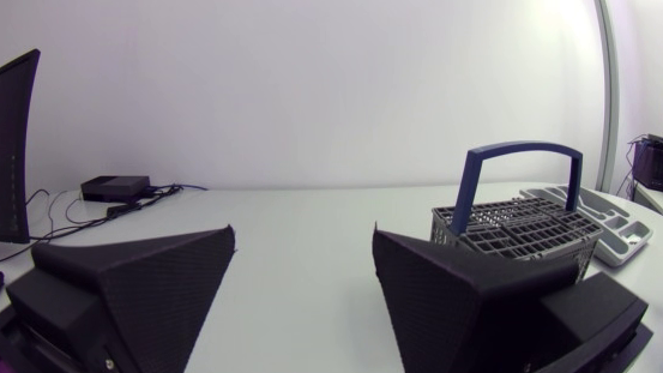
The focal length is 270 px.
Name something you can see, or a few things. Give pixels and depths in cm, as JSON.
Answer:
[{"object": "basket", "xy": [522, 244], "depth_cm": 22.8}]

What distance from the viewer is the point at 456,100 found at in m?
0.771

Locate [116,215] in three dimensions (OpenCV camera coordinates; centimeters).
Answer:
(-55.6, 8.9, 54.5)

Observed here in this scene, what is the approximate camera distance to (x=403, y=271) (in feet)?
0.250

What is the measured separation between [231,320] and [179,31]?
0.800 metres

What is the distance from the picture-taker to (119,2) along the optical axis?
1.845 feet

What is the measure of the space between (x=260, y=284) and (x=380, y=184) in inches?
21.51

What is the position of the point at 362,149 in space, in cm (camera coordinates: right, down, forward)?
(9.3, -10.9, 79.4)

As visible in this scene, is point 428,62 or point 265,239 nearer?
point 265,239

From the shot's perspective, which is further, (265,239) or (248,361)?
(265,239)

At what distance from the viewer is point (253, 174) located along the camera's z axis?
792 millimetres

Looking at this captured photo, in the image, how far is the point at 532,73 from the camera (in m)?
0.757

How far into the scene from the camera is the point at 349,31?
68.7 centimetres

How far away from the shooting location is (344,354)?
25.4cm

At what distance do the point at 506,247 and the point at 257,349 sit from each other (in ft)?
0.914

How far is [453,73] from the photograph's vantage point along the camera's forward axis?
0.745 m

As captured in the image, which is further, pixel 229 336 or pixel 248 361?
pixel 229 336

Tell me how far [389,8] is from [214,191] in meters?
0.770
